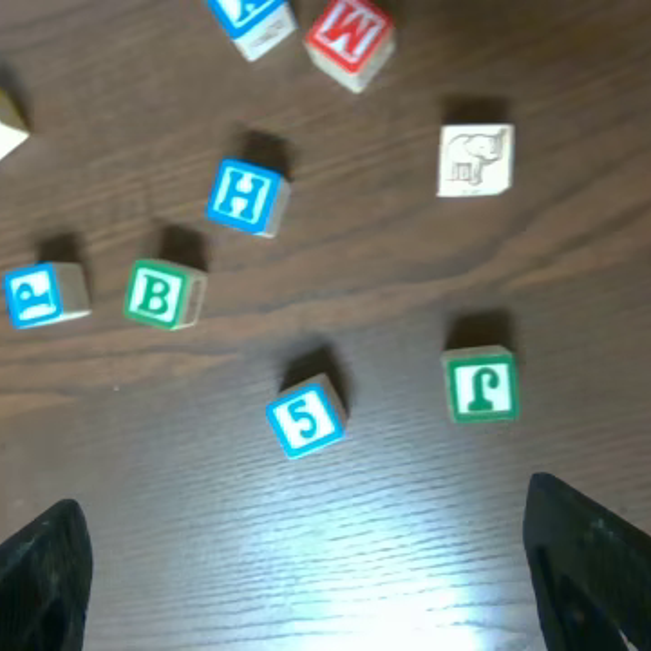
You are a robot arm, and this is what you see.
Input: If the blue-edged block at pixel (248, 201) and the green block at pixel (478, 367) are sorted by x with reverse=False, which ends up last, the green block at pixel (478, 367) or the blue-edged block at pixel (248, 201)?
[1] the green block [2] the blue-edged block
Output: 1
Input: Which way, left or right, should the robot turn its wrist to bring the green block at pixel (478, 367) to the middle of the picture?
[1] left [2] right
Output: 2
